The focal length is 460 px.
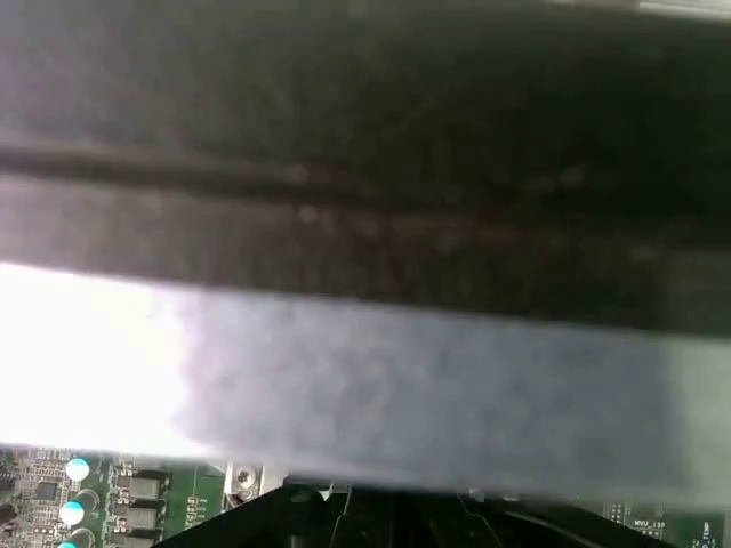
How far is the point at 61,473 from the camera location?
0.16 metres

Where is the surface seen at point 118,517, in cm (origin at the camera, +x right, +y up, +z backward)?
(-8.7, -8.5, -16.0)

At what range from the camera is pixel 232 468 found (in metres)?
0.16

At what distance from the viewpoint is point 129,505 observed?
15.8 cm

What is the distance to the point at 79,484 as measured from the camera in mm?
160

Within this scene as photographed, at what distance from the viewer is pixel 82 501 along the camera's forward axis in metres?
0.16

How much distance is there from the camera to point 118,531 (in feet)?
0.52

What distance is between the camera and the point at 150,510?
0.16 metres

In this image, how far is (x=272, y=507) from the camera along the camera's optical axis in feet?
0.41

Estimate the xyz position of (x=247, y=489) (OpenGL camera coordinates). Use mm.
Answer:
(-41, -74, -158)

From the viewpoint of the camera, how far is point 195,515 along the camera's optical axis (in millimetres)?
161
